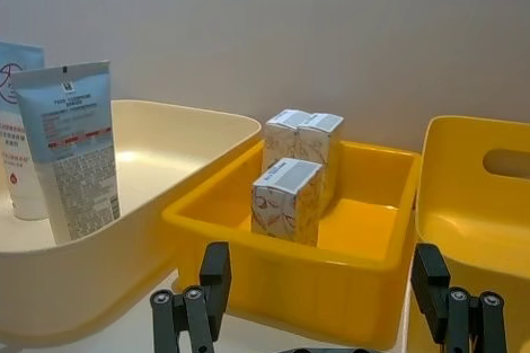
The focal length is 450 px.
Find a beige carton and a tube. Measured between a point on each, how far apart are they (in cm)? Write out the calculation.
Beige carton: at (286, 193), depth ≈ 30.9 cm
Tube: at (63, 100), depth ≈ 31.7 cm
Gap across the image ≈ 17.4 cm
Depth gap = 31.7 − 30.9 = 0.8 cm
Straight-line distance = √(gap across the image² + depth gap²) = √(17.4² + 0.8²) = 17.4 cm
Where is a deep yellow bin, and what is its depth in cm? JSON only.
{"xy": [336, 291], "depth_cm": 30.4}
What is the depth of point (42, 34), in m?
0.649
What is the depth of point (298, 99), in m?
0.538
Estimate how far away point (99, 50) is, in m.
0.621
